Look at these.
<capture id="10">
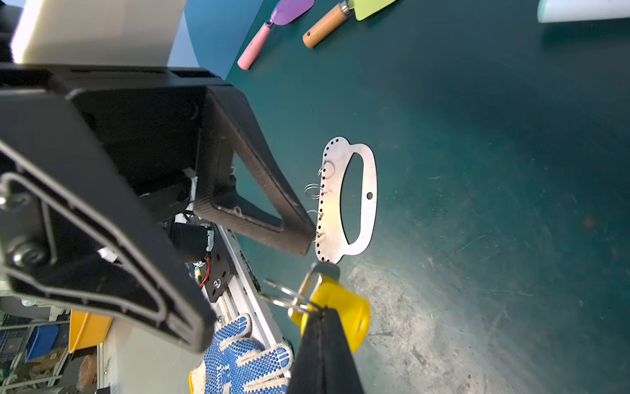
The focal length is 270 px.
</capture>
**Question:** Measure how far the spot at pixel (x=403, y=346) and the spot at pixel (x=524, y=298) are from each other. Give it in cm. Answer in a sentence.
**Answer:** As the crow flies, the spot at pixel (x=403, y=346) to the spot at pixel (x=524, y=298) is 11 centimeters.

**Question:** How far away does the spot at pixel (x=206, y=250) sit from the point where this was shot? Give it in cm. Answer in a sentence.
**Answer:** From the viewpoint of this photo, the spot at pixel (x=206, y=250) is 50 centimeters away.

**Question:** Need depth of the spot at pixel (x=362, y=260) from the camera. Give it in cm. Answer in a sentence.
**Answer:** The camera depth at the spot at pixel (x=362, y=260) is 30 centimeters.

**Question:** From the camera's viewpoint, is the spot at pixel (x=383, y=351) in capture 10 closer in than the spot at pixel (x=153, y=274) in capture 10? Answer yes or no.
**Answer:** No.

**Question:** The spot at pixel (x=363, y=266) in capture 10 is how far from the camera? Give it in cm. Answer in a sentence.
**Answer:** Measured from the camera, the spot at pixel (x=363, y=266) in capture 10 is 30 centimeters away.

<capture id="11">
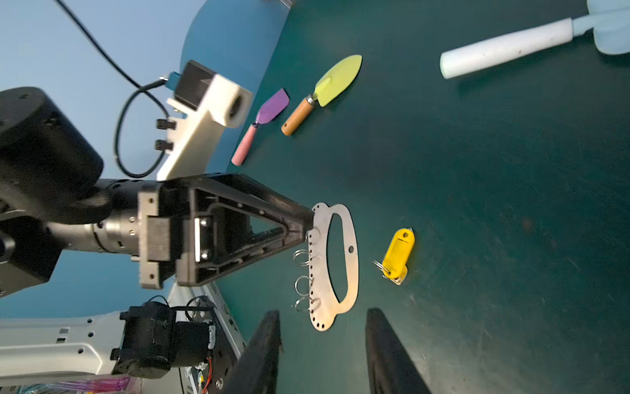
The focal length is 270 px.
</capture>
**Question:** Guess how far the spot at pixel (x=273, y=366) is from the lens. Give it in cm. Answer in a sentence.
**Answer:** The estimated depth of the spot at pixel (x=273, y=366) from the camera is 9 centimeters.

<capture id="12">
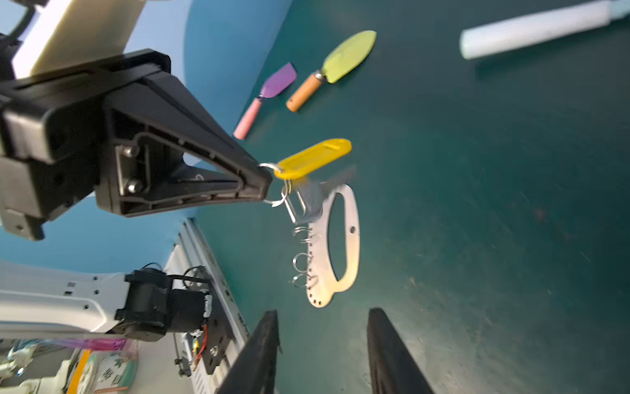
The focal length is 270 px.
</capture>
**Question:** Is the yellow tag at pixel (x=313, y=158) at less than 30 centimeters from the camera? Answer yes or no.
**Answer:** Yes.

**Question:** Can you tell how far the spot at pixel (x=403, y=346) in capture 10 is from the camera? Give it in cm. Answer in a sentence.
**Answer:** The z-distance from the camera to the spot at pixel (x=403, y=346) in capture 10 is 26 centimeters.

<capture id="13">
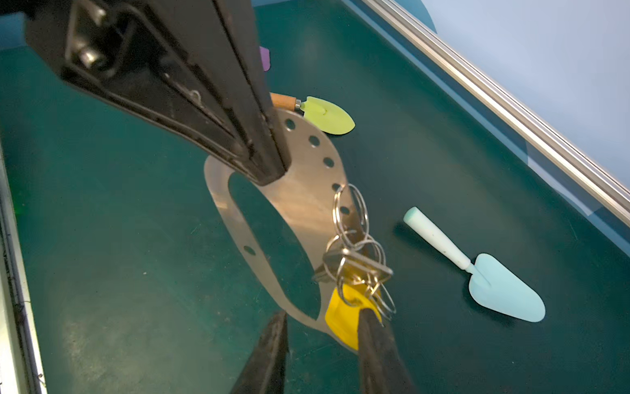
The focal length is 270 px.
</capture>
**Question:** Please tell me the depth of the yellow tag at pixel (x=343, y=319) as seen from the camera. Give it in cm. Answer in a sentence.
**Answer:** The yellow tag at pixel (x=343, y=319) lies at roughly 11 centimeters from the camera.

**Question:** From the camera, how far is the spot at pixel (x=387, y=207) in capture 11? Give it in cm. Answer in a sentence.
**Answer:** The range from the camera to the spot at pixel (x=387, y=207) in capture 11 is 31 centimeters.

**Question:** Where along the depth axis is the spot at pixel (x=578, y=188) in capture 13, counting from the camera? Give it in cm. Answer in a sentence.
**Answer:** From where the picture was taken, the spot at pixel (x=578, y=188) in capture 13 is about 47 centimeters away.

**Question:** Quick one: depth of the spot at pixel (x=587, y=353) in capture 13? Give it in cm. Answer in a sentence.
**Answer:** The distance from the camera to the spot at pixel (x=587, y=353) in capture 13 is 37 centimeters.

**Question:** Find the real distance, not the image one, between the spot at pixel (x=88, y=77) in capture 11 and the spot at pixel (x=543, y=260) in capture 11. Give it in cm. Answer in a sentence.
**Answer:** A straight line from the spot at pixel (x=88, y=77) in capture 11 to the spot at pixel (x=543, y=260) in capture 11 would be 80 centimeters long.

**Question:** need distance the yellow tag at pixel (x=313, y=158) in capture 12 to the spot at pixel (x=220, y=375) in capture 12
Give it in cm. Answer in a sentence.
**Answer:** Measured in 3D, the distance from the yellow tag at pixel (x=313, y=158) in capture 12 to the spot at pixel (x=220, y=375) in capture 12 is 42 centimeters.

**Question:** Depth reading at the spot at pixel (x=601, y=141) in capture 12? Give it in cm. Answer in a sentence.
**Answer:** The camera depth at the spot at pixel (x=601, y=141) in capture 12 is 19 centimeters.

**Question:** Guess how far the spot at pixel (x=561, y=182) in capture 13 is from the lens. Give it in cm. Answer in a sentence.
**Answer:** The spot at pixel (x=561, y=182) in capture 13 lies at roughly 49 centimeters from the camera.

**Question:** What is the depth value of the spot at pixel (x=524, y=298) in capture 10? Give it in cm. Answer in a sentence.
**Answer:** In camera coordinates, the spot at pixel (x=524, y=298) in capture 10 has a depth of 21 centimeters.

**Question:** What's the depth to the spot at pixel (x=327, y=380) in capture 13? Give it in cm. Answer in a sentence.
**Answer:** The spot at pixel (x=327, y=380) in capture 13 sits 31 centimeters from the camera.

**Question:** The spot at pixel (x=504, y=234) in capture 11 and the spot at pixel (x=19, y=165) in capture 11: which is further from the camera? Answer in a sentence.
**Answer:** As for the spot at pixel (x=504, y=234) in capture 11 and the spot at pixel (x=19, y=165) in capture 11, the farther away is the spot at pixel (x=504, y=234) in capture 11.

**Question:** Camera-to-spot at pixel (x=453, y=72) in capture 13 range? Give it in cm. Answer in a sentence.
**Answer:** The camera sees the spot at pixel (x=453, y=72) in capture 13 at a depth of 51 centimeters.

